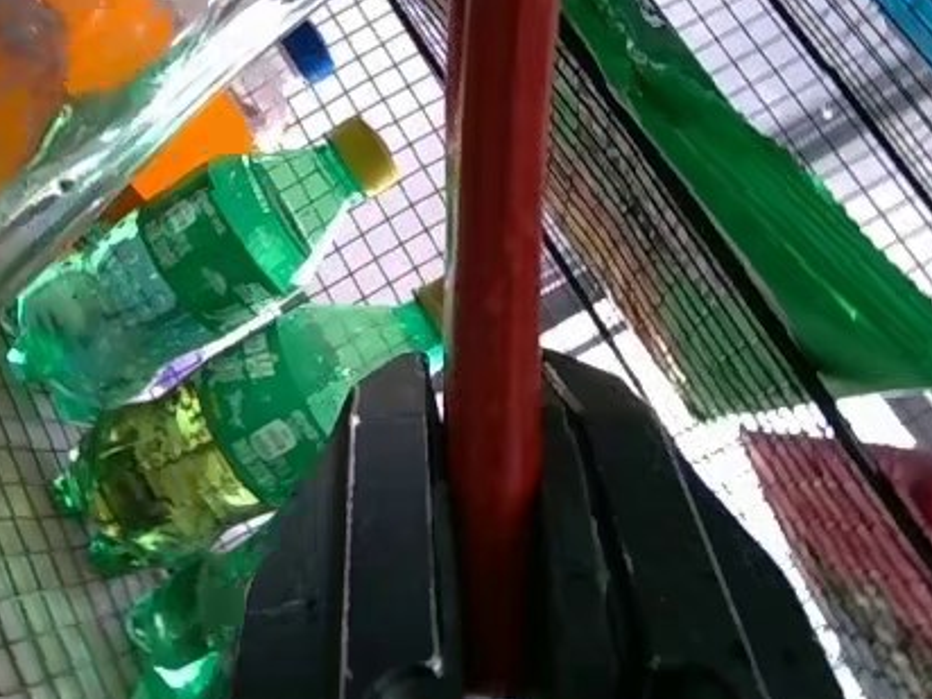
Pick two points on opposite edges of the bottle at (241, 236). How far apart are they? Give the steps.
Physical span ≈ 16.0 cm
Edge pixels: (19, 376), (385, 147)
Span in pixels = √((385 − 19)² + (376 − 147)²) = 432 px
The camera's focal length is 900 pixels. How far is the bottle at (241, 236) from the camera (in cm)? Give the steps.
Distance from the camera = focal length × physical span / span in pixels = 900 × 16.0 / 432 = 33.3 cm
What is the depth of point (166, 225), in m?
0.32
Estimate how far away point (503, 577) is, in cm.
7.0
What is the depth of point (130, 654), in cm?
30.1
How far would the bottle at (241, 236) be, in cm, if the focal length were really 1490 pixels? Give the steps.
Distance from the camera = focal length × physical span / span in pixels = 1490 × 16.0 / 432 = 55.2 cm
